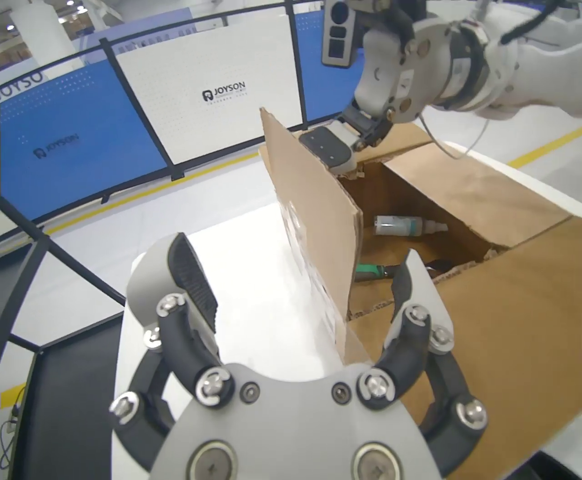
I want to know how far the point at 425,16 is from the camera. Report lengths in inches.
5.1 inches
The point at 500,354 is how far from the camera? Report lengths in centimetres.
13.2 centimetres
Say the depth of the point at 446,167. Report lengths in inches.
12.7 inches
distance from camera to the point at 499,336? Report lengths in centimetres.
14.1 centimetres
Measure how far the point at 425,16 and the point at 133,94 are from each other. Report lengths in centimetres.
236.3 centimetres
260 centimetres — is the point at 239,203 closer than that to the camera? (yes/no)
yes
